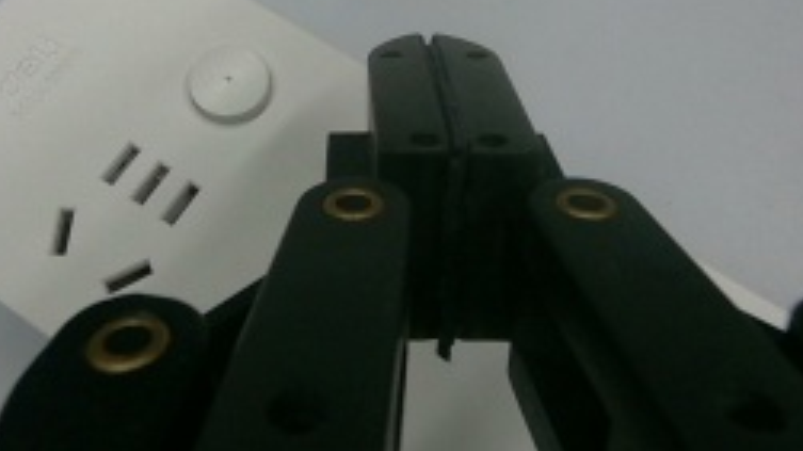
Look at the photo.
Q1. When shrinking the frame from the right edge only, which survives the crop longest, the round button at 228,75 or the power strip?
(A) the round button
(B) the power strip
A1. (B)

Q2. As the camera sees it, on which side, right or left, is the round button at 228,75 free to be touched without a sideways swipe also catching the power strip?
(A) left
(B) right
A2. (B)

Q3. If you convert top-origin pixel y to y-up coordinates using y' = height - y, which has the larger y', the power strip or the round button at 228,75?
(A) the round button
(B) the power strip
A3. (A)

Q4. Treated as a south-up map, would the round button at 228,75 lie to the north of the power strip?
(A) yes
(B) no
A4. (B)

